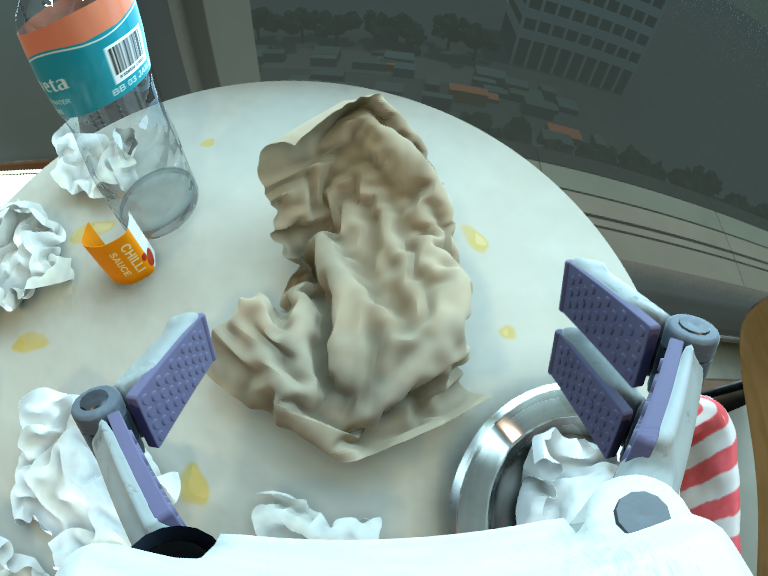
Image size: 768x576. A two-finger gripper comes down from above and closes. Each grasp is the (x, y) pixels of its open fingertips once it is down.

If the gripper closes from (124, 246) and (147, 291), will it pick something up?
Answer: Yes

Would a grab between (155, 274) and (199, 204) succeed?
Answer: No

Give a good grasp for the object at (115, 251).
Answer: [[112, 298], [159, 226]]

